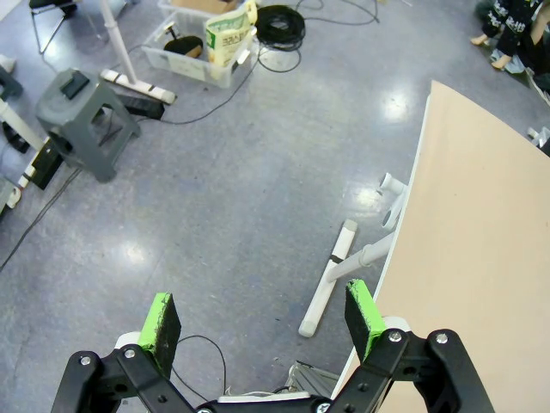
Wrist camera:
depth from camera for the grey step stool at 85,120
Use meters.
roughly 1.086m
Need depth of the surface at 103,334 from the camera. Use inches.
roughly 45.5in
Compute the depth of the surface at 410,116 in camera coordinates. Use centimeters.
roughly 157.5cm
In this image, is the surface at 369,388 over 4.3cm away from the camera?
yes
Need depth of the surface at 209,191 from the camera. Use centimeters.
roughly 137.5cm
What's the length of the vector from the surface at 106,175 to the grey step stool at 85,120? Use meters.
roughly 0.351m
